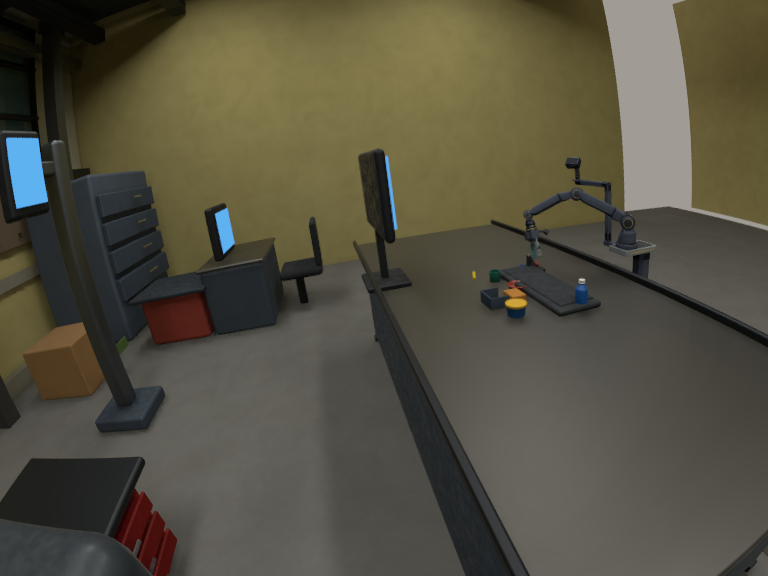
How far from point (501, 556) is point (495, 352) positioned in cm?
81.0

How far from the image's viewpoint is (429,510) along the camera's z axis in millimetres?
1647

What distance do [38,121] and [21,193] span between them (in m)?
4.091

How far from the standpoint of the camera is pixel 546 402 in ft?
3.279

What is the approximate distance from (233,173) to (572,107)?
601.7cm

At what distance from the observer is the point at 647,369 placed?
1027mm

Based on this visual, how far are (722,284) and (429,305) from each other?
13.174 ft

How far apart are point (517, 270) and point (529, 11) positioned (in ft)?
20.417

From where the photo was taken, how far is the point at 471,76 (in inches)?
223.62

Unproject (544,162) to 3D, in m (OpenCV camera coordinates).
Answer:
(2.861, -2.237, 6.328)

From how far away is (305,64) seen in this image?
5.234 meters

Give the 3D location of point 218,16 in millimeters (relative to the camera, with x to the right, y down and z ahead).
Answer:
(-2596, -4259, 4720)

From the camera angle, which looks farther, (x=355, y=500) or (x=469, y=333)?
(x=355, y=500)

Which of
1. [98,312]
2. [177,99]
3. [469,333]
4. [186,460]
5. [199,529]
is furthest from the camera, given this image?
[177,99]

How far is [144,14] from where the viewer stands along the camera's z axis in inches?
174.22

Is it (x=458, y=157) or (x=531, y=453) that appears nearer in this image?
(x=531, y=453)

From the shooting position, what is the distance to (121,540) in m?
1.085

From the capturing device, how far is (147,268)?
472.0 cm

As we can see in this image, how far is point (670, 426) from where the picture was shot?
77.7 cm

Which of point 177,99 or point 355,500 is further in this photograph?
point 177,99

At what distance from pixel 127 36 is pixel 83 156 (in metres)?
2.137

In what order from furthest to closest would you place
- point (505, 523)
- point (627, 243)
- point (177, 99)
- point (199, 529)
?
point (177, 99) → point (627, 243) → point (199, 529) → point (505, 523)

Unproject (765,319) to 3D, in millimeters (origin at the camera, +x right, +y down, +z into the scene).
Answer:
(3642, 301, 2457)
